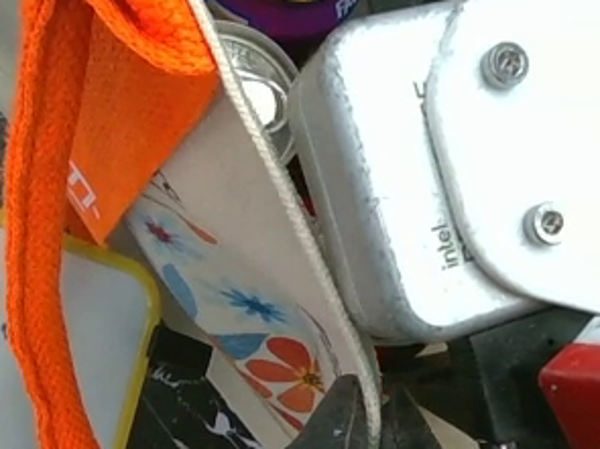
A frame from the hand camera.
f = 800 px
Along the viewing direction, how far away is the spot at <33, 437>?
286 mm
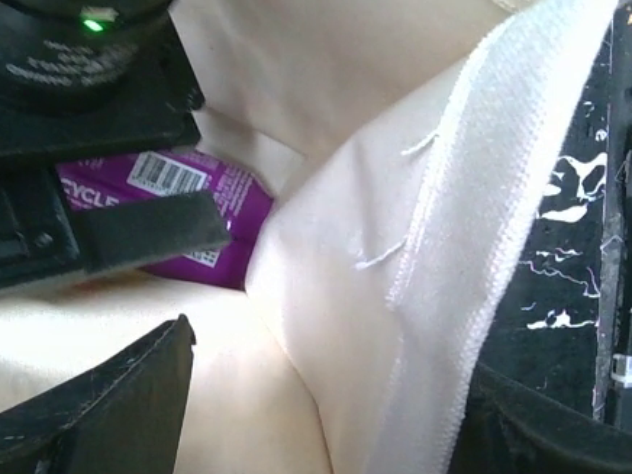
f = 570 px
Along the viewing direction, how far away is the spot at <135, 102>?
166 mm
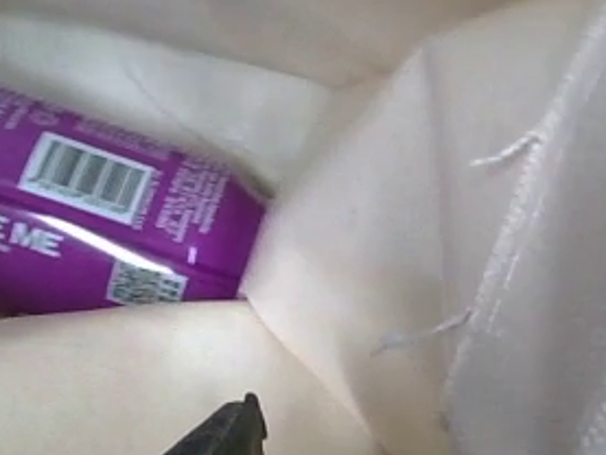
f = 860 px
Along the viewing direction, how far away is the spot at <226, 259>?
237 mm
